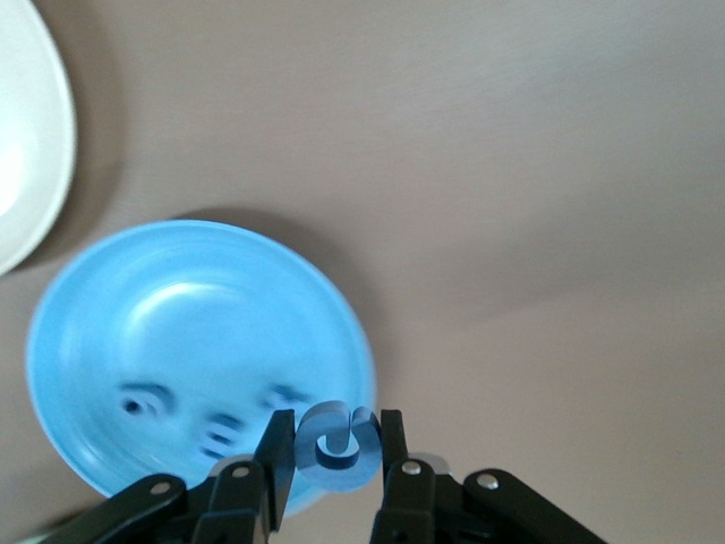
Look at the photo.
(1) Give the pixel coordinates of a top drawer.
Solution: Top drawer not visible
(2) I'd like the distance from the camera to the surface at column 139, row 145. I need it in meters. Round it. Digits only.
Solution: 0.25
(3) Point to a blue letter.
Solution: column 337, row 444
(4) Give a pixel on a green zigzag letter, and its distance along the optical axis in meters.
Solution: Green zigzag letter not found
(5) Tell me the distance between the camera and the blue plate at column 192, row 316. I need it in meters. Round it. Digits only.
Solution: 0.27
